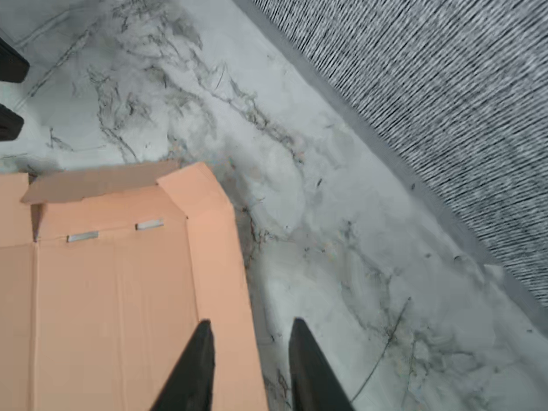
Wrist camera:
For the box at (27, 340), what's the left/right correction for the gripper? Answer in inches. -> left 5.4 inches
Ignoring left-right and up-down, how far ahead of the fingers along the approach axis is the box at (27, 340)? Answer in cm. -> 5.9 centimeters
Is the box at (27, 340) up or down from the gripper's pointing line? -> down
